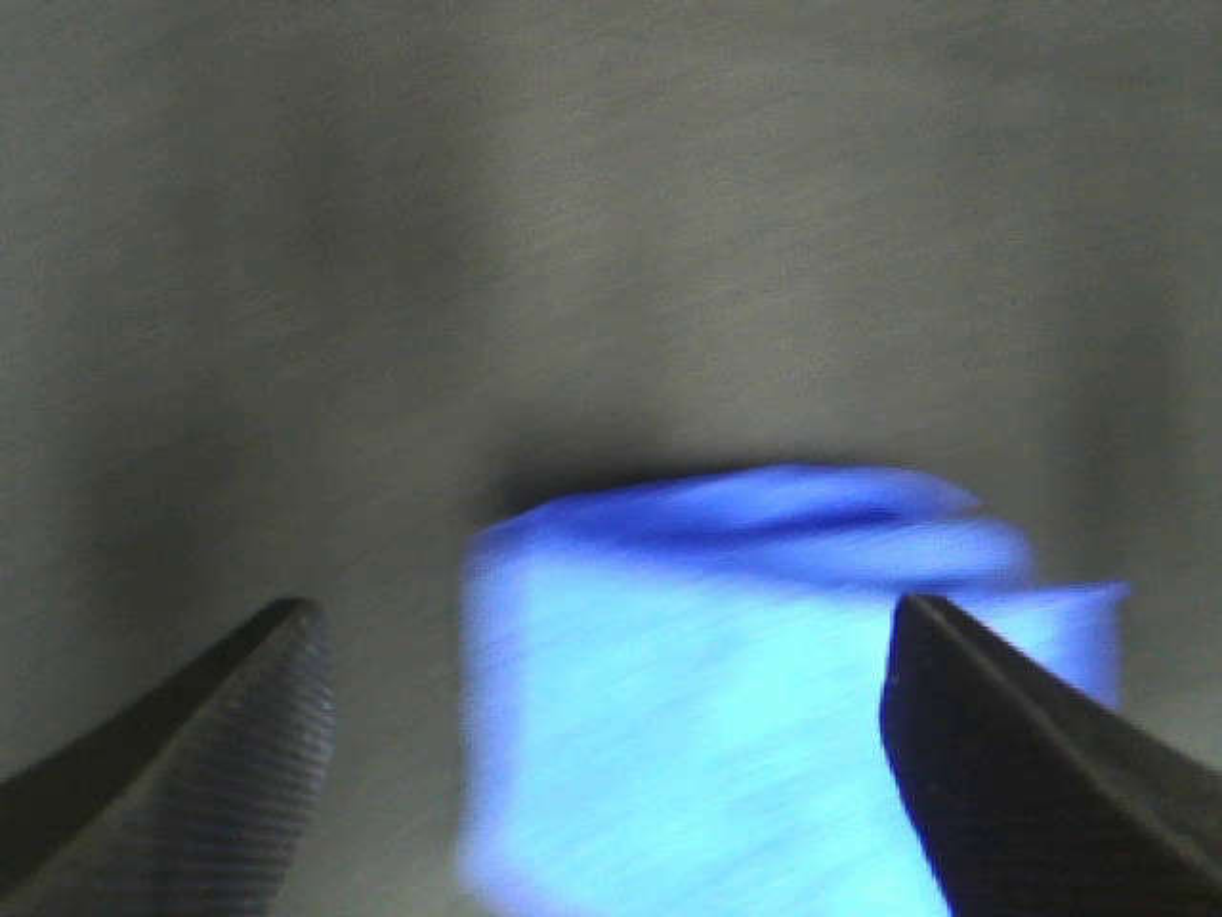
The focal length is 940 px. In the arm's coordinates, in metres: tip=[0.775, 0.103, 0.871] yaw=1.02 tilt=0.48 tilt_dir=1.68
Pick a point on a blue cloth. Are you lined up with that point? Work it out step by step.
Blue cloth: pixel (676, 640)
Where the gripper would land: (396, 498)
Offset right in the picture ≈ 0.078 m
Offset up in the picture ≈ -0.043 m
Picture right, in the arm's axes = (cos(yaw), sin(yaw)) = (cos(1.02), sin(1.02)) = (0.523, 0.852)
Picture up, in the arm's axes = (-sin(yaw), cos(yaw)) = (-0.852, 0.523)
Move = offset right · picture right + offset up · picture up = 0.078 · (0.523, 0.852) + (-0.043) · (-0.852, 0.523) = (0.077, 0.044) m
Target = tip + move = (0.775, 0.103) + (0.077, 0.044) = (0.852, 0.147) m
Distance to move = √(0.077² + 0.044²) = 0.089 m
Lined up (within 0.02 m)? 0.089 ≥ 0.02, so no
